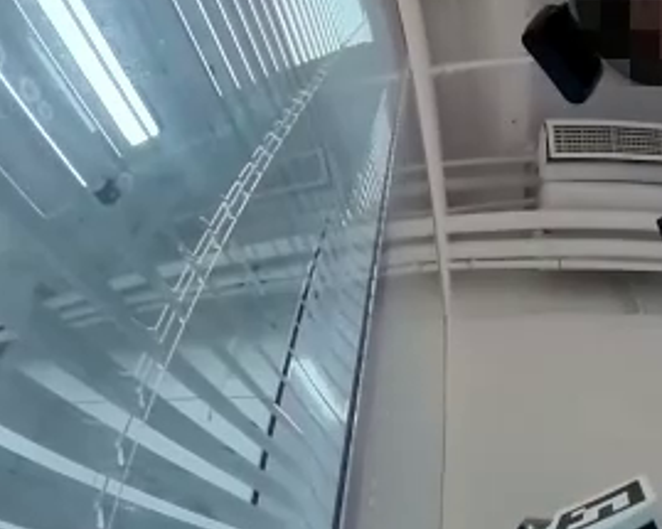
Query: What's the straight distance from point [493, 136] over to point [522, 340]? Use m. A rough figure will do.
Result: 1.00 metres.
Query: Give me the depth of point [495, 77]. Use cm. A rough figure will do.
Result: 161 centimetres.
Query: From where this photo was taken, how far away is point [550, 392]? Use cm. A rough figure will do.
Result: 140 centimetres.
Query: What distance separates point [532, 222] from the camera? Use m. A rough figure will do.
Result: 1.57 metres.
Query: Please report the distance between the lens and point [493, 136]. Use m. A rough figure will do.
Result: 1.78 metres.
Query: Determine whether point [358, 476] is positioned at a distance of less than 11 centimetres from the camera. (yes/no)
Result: No.
